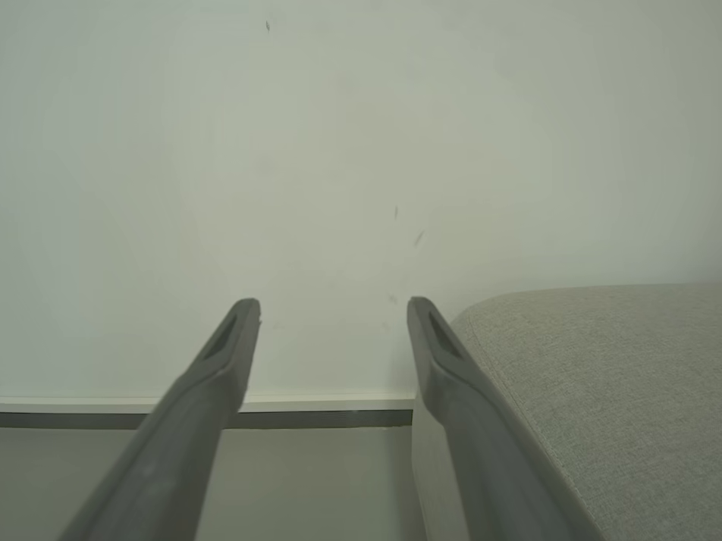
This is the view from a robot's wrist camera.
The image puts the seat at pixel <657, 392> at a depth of 234 mm.
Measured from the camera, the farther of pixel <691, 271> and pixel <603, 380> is pixel <691, 271>.
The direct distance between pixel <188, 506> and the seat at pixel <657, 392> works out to 284 mm.
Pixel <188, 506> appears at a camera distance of 64 mm.
